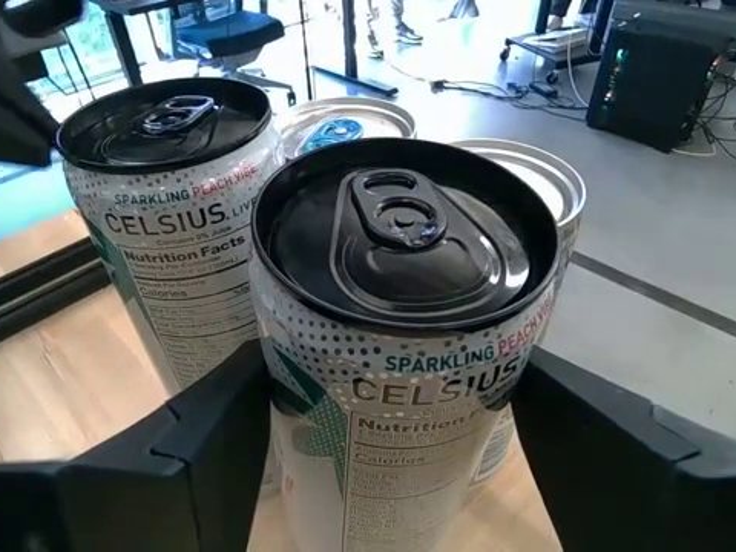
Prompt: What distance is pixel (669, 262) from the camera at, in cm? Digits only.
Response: 185.1

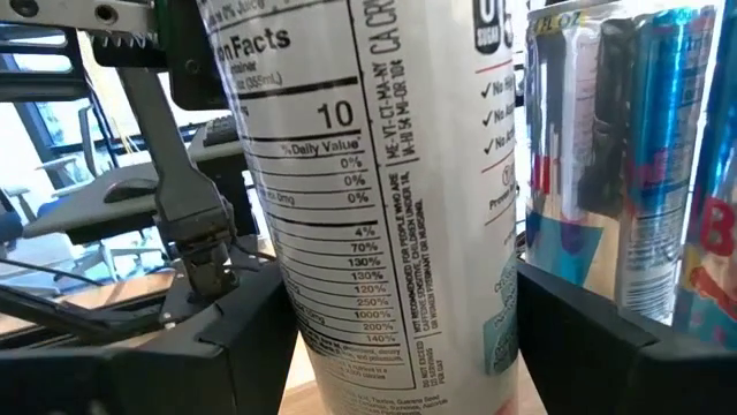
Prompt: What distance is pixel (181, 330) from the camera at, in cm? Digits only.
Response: 6.3

